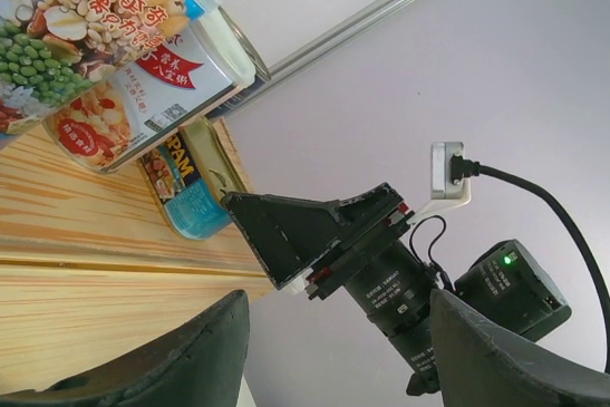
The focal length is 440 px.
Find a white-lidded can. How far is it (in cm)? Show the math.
Position in the image: (129, 113)
Edge pixels: (69, 153), (238, 42)
Span in pixels = sqrt((238 - 69)**2 + (153 - 42)**2) = 202 px
Physical span ~ 12.7 cm
Depth = focal length * physical span / span in pixels = 440 * 12.7 / 202 = 27.7 cm
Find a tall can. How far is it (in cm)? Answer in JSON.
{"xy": [59, 35], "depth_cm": 16.5}
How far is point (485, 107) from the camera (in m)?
0.838
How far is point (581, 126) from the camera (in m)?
0.795
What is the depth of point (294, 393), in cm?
91.2
